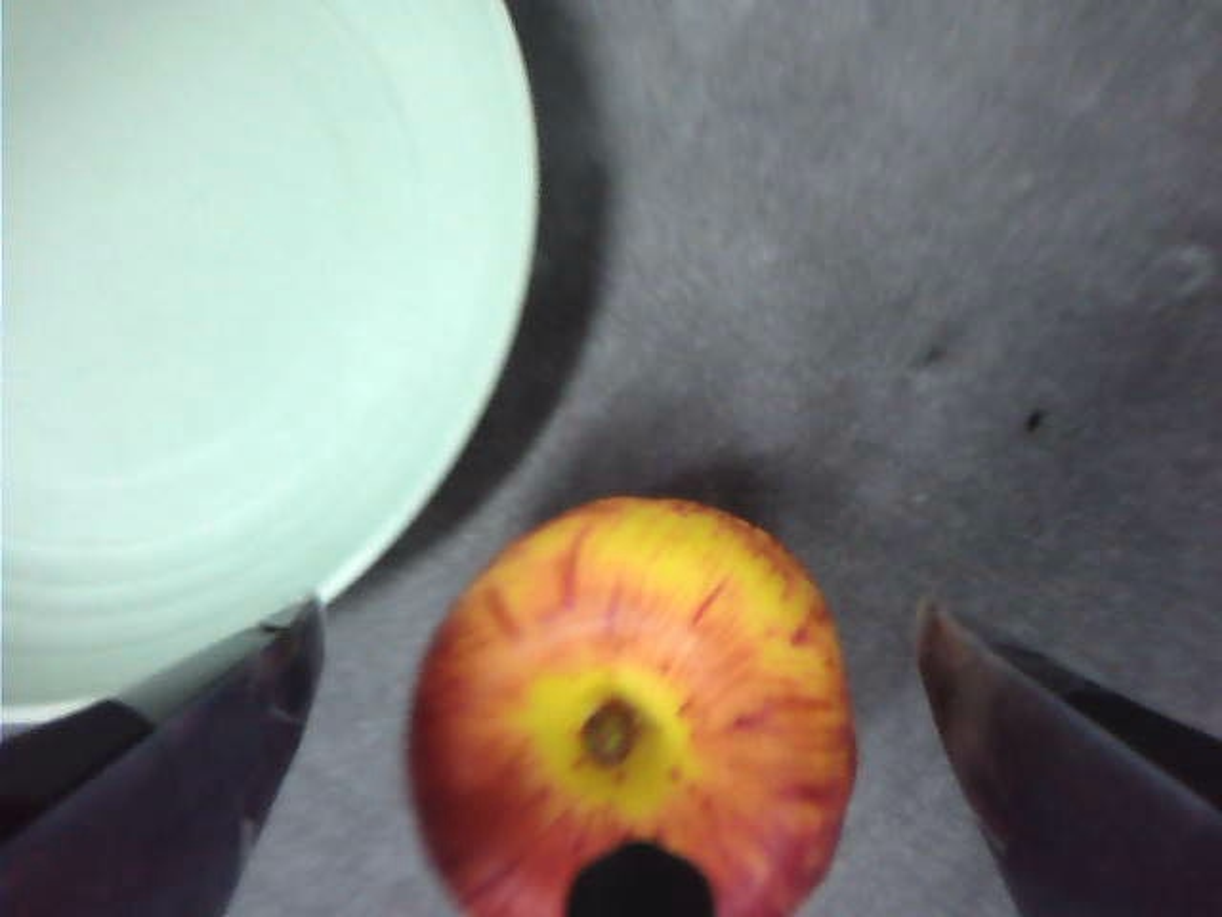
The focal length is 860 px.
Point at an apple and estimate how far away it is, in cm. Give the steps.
Position in the image: (640, 698)
Edge pixels: (413, 706), (850, 706)
Apparent size = 850 − 413 = 437 px
True size ≈ 6.3 cm
Distance from the camera = focal length × true size / apparent size = 860 × 6.3 / 437 = 12.4 cm
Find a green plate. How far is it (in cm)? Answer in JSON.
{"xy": [231, 325], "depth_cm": 18.7}
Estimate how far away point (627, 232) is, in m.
0.189
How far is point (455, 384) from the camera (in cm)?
16.6
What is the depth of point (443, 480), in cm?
18.7
